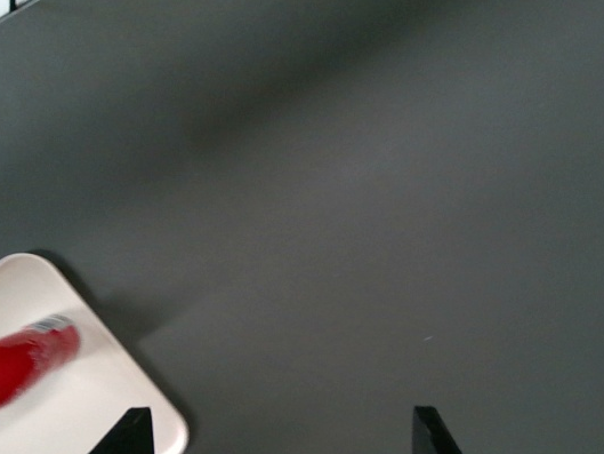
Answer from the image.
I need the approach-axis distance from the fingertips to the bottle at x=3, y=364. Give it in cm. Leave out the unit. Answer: 17.5
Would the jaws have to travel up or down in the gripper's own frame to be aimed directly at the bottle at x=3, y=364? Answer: down
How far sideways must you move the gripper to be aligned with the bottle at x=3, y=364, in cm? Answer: left by 22.4
